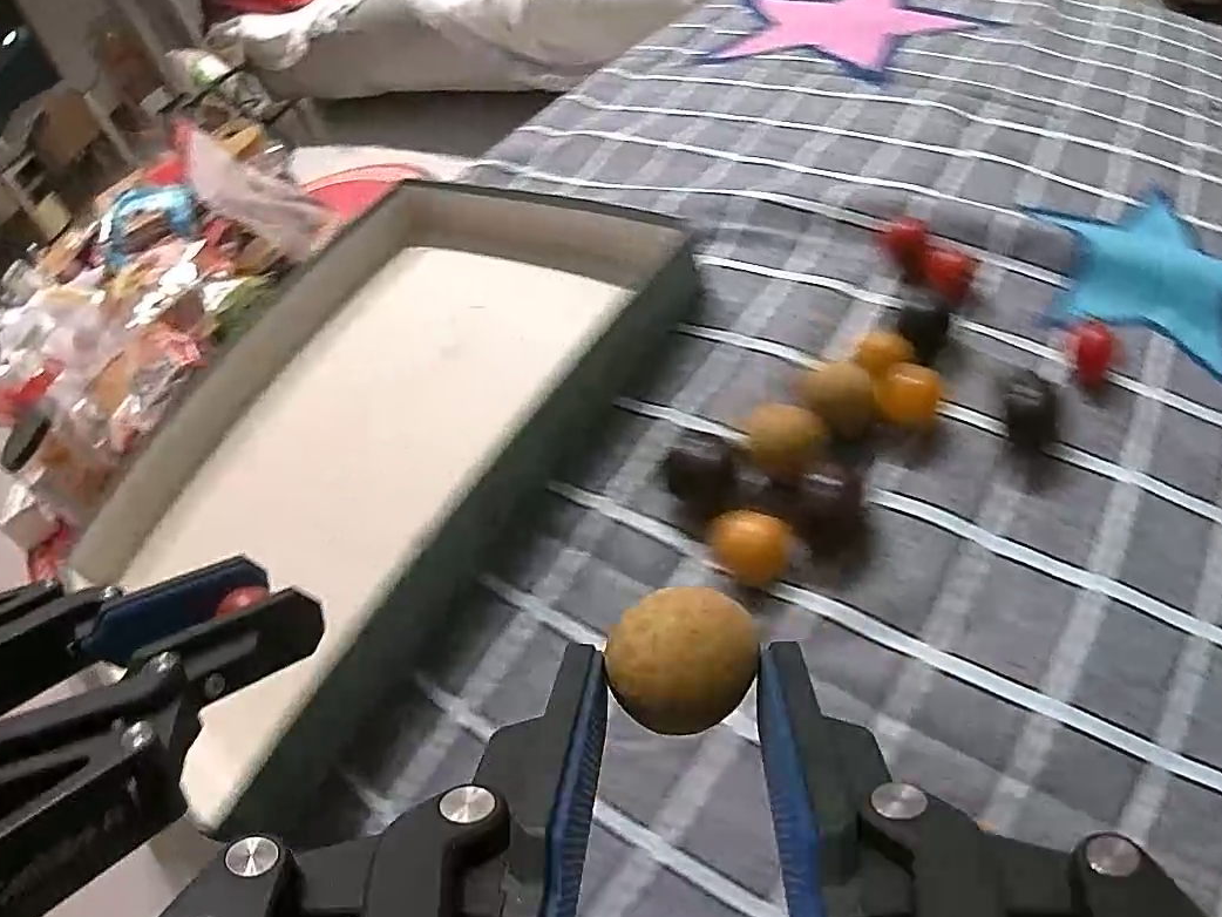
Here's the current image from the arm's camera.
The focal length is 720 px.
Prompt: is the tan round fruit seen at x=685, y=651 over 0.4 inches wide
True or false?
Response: True

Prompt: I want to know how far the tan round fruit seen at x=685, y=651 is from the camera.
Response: 4.4 inches

